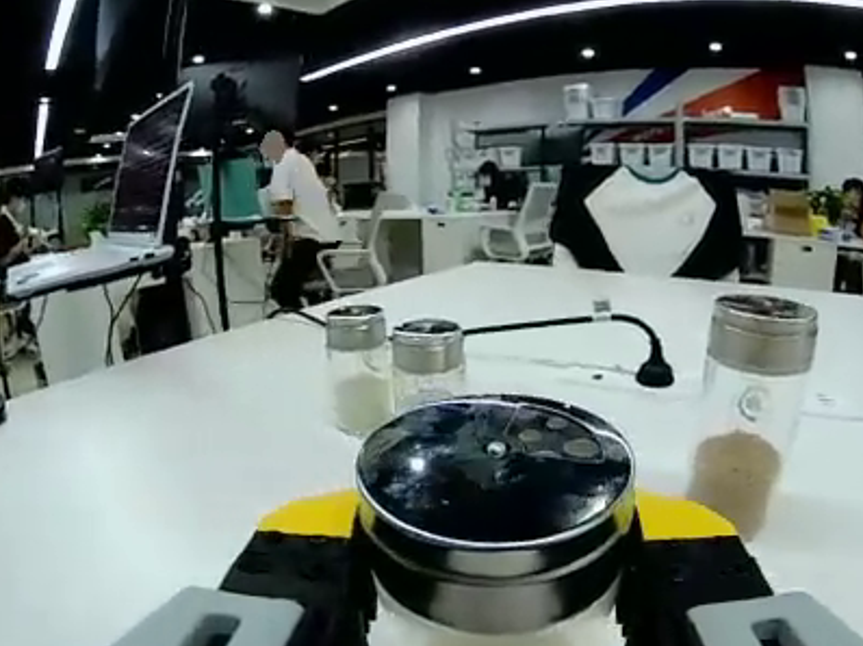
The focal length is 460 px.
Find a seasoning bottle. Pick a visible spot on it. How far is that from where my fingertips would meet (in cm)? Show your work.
Where the fingertips would meet: at (536, 477), depth ≈ 12.8 cm
Seasoning bottle: at (426, 347), depth ≈ 26.2 cm
Forward = object depth − fingertip depth = 26.2 − 12.8 = 13.4 cm
Right of the fingertips ≈ -5.3 cm
Down from the fingertips ≈ -2.3 cm
Distance = √(forward² + right² + down²) = √(13.4² + (-5.3)² + (-2.3)²) = 14.6 cm
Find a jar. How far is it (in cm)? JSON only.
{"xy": [764, 337], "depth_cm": 17.2}
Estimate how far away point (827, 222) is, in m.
2.261
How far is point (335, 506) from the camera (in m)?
0.092
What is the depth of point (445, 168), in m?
5.698
